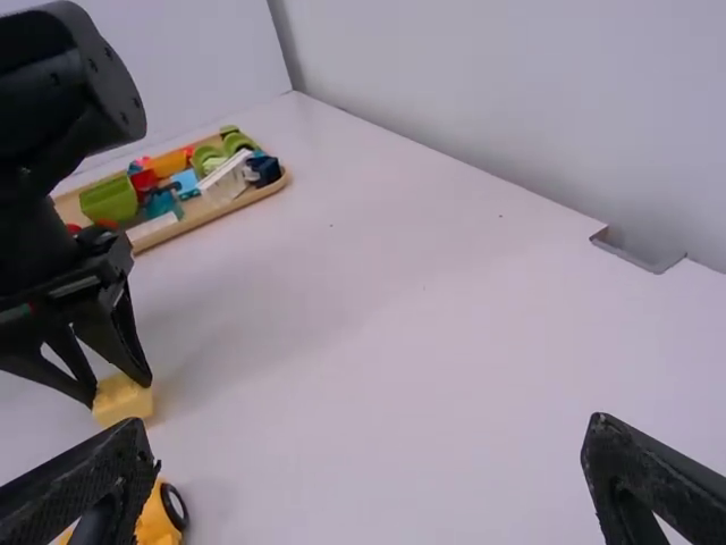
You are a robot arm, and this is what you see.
**Question:** Checking alignment with the pale yellow block at 119,400: does the arm go left or right?
**Answer:** Left.

